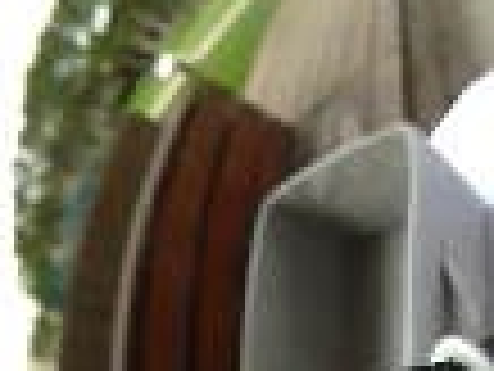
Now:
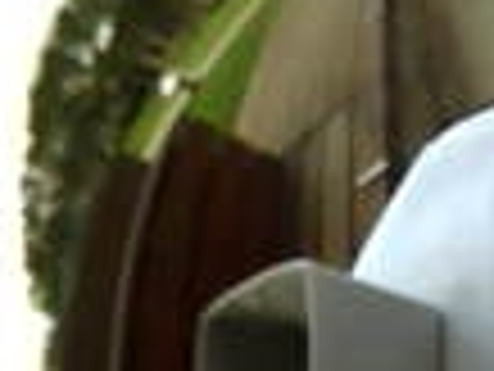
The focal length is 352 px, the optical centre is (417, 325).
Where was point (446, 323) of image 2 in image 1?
[492, 213]
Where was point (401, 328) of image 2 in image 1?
[458, 209]
